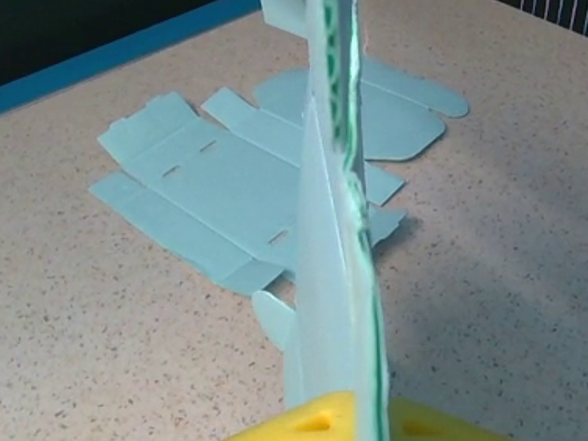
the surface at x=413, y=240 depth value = 19.0 inches
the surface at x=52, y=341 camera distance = 18.4 inches
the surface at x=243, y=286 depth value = 18.5 inches
